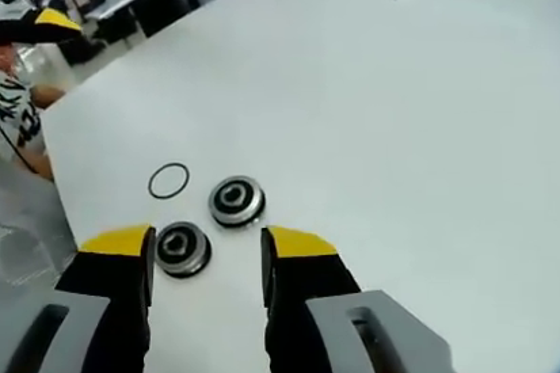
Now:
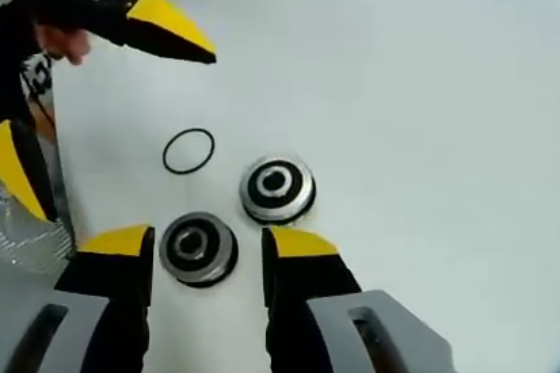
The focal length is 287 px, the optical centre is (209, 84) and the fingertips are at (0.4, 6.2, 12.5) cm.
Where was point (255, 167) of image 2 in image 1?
[219, 186]
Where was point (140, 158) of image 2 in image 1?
[129, 186]
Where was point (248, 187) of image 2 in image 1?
[215, 201]
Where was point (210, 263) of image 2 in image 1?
[189, 257]
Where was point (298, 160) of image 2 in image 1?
[251, 179]
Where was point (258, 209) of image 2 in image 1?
[222, 216]
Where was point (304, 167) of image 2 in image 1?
[255, 184]
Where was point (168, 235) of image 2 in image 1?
[160, 237]
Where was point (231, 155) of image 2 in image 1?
[202, 181]
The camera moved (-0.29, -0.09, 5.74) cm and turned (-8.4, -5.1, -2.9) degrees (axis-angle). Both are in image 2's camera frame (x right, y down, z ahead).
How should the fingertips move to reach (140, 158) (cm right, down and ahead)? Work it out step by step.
Same point in image 1: (129, 186)
Lens distortion: too large to triangulate
Depth ≈ 22.2 cm
Right of the camera ≈ -5.6 cm
Down from the camera ≈ 5.9 cm
Offset = (right, down, depth) - fingertips = (-5.6, 5.9, 22.2) - (0.4, 6.2, 12.5) = (-6.0, -0.3, 9.7) cm
Would the fingertips close on that exact spot? no
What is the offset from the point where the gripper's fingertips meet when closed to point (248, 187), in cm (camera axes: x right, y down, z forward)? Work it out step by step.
Same point in image 1: (215, 201)
Lens distortion: small
Without the rotation = (215, 201) rotated by (8.4, 5.1, 2.9) degrees = (235, 156)
Parallax in y = 156 - 187 = -31 px
Pixels from centre = 156 - 84 = 72 px
Depth = (focal length · move down - pixels from centre · move ahead) / parallax = (287 · (-0.09) - 72 · 5.74) / (-31) = (-25.83 - 413.28) / (-31) = -439.11 / (-31) = 14.2 cm
Right of the camera ≈ 2.0 cm
Down from the camera ≈ 5.4 cm
Offset = (right, down, depth) - fingertips = (2.0, 5.4, 14.2) - (0.4, 6.2, 12.5) = (1.6, -0.8, 1.7) cm
Would the fingertips close on that exact spot? no
